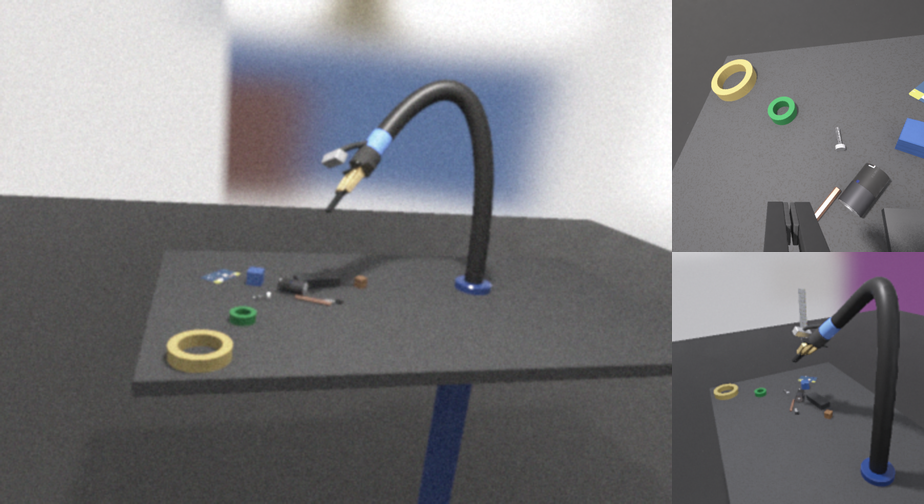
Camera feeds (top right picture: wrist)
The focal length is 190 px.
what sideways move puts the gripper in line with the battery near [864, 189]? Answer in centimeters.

10.6 cm to the right

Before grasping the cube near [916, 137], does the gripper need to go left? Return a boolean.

False

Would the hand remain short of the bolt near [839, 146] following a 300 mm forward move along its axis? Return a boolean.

False

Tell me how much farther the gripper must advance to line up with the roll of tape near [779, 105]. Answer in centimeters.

About 29.6 cm

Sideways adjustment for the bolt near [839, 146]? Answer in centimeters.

9.7 cm to the right

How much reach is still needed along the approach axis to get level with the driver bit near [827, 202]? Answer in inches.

About 6.1 in

